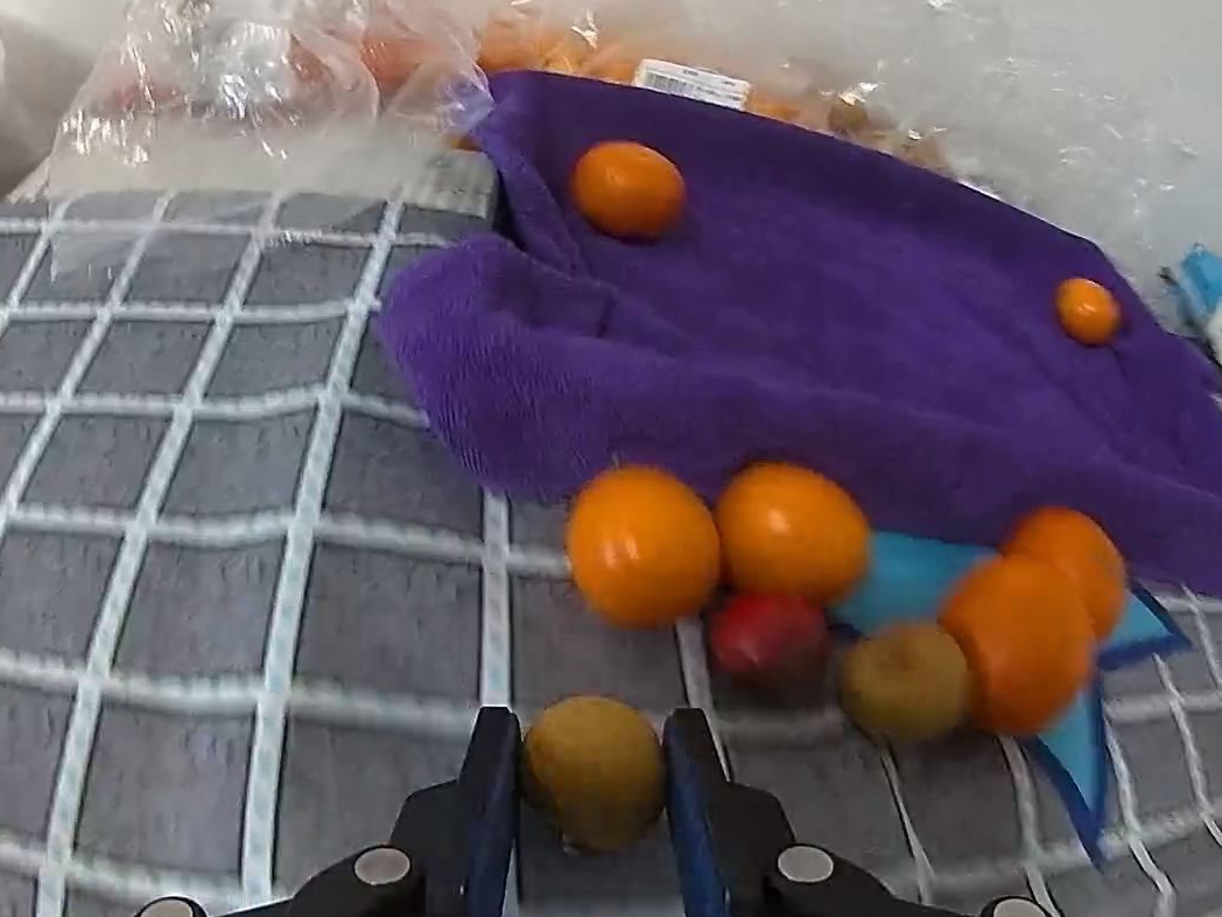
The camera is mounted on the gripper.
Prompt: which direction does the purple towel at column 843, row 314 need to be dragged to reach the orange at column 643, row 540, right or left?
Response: left

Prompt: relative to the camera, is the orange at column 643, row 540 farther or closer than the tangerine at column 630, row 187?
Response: closer

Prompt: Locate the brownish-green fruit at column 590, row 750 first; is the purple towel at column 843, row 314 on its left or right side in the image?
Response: right

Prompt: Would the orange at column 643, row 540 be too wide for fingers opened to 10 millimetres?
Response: yes

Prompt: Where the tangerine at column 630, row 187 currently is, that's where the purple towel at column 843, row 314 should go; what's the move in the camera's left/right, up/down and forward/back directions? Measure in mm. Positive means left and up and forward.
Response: +78, +38, -17

